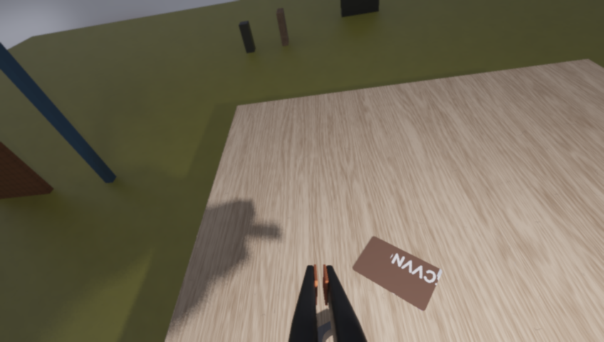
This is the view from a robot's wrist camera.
(1) Is point (284, 40) nearer the camera than the card located at (398, 272) is? (Y/N)
Solution: N
(2) which one closer to camera, point (374, 94) or point (50, 224)?
Solution: point (374, 94)
(3) Compute the depth of point (527, 147) in camera coordinates. Use centimeters.
Solution: 43.2
(4) What's the spatial distance between the card located at (398, 272) and point (527, 147), in centimeters?
Solution: 29.7
